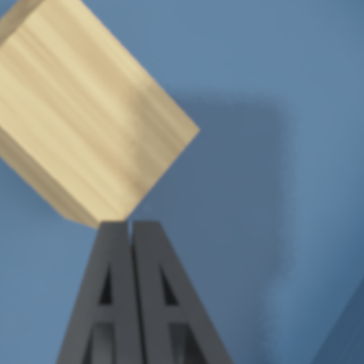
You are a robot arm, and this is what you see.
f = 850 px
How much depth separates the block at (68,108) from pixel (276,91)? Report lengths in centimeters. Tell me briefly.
That's about 6cm.
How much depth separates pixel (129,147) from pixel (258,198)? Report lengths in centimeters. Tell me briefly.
That's about 5cm.
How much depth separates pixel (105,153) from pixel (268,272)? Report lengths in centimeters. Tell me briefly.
That's about 5cm.
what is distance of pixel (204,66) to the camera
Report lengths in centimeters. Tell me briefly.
The depth is 21cm.
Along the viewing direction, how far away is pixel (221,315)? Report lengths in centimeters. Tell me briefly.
That's 22cm.
